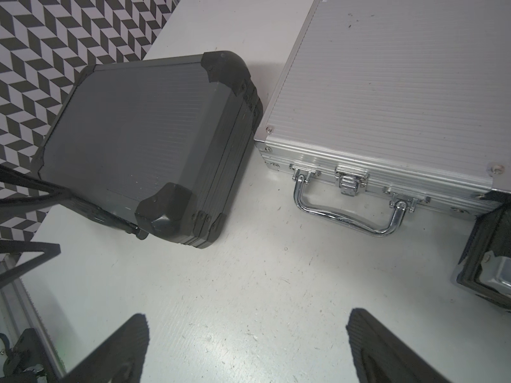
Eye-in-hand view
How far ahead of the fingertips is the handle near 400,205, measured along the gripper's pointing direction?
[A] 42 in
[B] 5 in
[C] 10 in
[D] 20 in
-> [B]
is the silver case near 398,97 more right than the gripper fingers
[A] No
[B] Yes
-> [B]
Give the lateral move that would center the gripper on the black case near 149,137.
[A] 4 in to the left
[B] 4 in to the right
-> [A]
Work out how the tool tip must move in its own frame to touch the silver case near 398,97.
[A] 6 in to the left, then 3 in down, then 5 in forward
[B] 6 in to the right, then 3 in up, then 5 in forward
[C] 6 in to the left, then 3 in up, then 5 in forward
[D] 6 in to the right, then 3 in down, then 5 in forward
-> [B]
